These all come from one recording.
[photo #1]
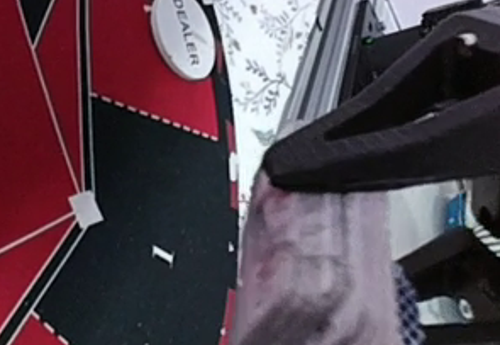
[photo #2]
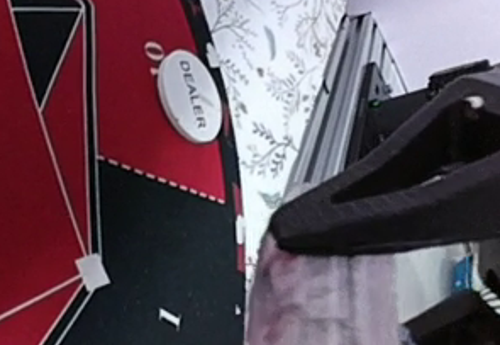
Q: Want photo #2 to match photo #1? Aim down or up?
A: Down.
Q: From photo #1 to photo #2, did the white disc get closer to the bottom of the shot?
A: Yes.
